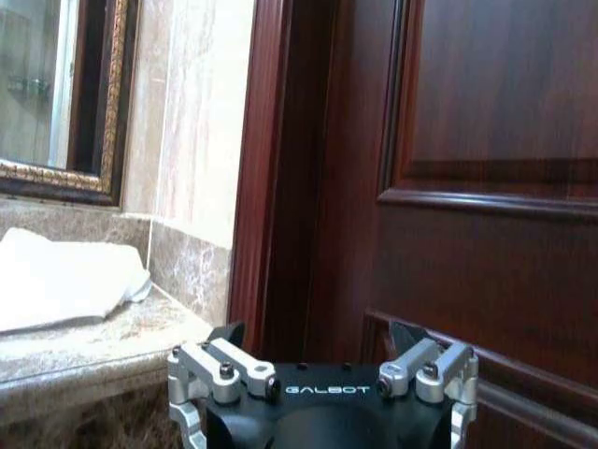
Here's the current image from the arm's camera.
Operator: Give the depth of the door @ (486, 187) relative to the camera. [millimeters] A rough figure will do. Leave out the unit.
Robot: 356
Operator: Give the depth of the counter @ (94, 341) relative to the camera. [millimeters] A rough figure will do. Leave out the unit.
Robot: 427
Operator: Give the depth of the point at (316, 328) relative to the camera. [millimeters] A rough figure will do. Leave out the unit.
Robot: 508
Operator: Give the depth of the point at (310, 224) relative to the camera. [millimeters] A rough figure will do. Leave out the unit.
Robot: 516
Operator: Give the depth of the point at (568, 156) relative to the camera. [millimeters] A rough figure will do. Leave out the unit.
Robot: 308
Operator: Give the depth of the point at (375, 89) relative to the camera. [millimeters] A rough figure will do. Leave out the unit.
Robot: 465
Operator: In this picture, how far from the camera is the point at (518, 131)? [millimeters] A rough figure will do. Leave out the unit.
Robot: 338
